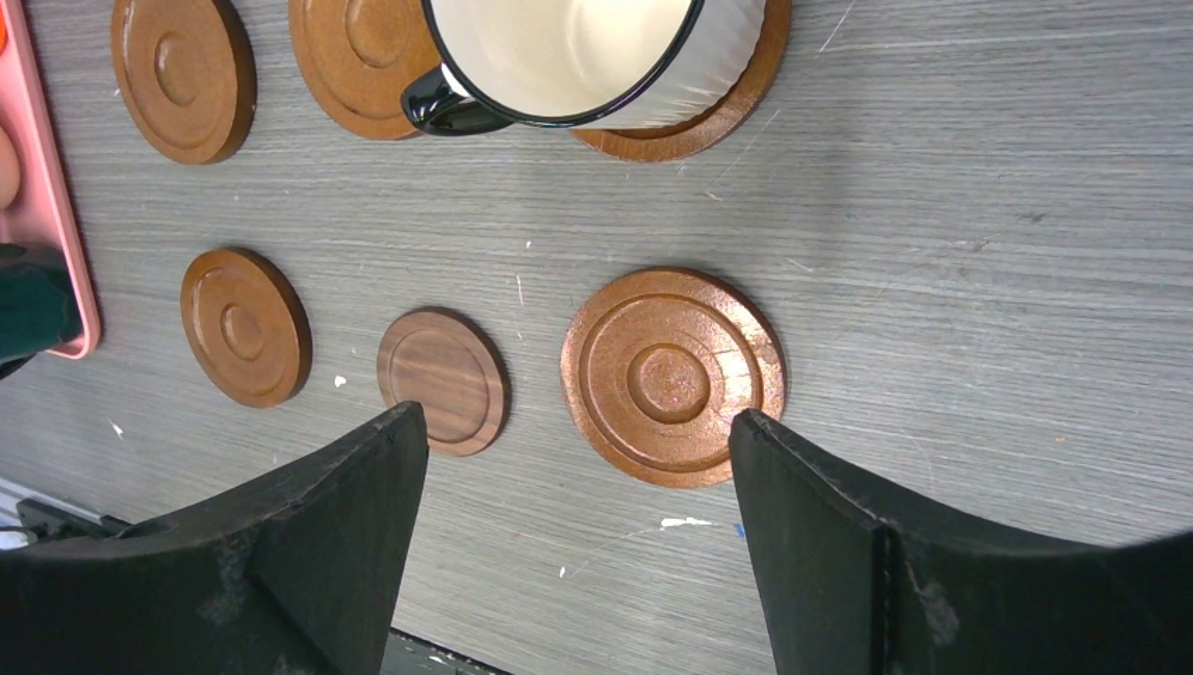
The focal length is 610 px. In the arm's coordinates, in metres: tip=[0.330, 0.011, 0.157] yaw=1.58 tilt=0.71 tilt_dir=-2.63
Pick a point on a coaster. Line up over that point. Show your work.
Coaster: pixel (673, 357)
Going straight down, the gripper lands at: (700, 310)
Error right in the image: about -0.012 m
Error up in the image: about -0.024 m
Image right, in the arm's axes = (cos(yaw), sin(yaw)) = (cos(1.58), sin(1.58)) = (-0.009, 1.000)
Image up, in the arm's axes = (-sin(yaw), cos(yaw)) = (-1.000, -0.009)
Move = error right * image right + error up * image up = -0.012 * (-0.009, 1.000) + (-0.024) * (-1.000, -0.009) = (0.024, -0.012) m
Goal = tip + move = (0.330, 0.011) + (0.024, -0.012) = (0.354, -0.001) m
Distance to move = sqrt(0.024^2 + (-0.012)^2) = 0.027 m
Lined up before the move (within 0.02 m)? 0.027 >= 0.02, so no
